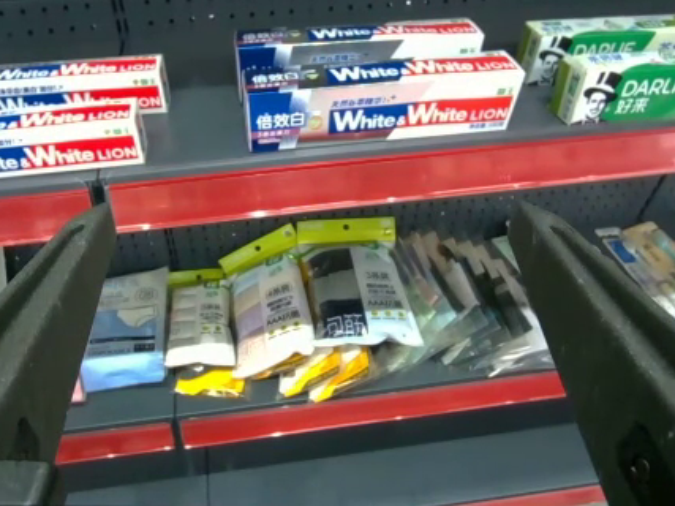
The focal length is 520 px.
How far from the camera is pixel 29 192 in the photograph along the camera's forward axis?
39.2 centimetres

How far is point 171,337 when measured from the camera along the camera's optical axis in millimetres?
743

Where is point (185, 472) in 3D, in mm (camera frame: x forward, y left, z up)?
(1003, 299, -430)

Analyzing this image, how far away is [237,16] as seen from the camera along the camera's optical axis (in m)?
0.618

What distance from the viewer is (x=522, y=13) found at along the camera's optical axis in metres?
0.694

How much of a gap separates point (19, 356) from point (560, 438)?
1.168 metres

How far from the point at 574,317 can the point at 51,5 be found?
656mm

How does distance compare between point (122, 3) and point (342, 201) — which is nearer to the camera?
point (342, 201)

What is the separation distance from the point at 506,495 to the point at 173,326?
0.695 metres

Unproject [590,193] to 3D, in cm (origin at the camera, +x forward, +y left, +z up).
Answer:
(98.2, -43.8, 10.5)

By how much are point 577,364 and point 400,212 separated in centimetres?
78.2

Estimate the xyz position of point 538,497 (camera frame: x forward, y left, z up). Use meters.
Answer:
(1.020, -0.359, -0.445)

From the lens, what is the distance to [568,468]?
105.5cm

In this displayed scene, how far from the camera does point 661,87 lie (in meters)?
0.485

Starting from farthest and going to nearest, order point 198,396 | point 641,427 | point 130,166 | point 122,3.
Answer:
point 198,396 > point 122,3 > point 130,166 > point 641,427

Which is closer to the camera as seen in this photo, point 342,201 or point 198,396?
point 342,201

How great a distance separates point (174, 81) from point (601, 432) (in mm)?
527

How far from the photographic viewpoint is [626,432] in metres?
0.091

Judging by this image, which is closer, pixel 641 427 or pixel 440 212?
pixel 641 427

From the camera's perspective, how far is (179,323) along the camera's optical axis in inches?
29.85

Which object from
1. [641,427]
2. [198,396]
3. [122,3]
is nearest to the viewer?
[641,427]

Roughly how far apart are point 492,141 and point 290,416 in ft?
1.497

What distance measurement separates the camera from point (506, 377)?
2.497 feet
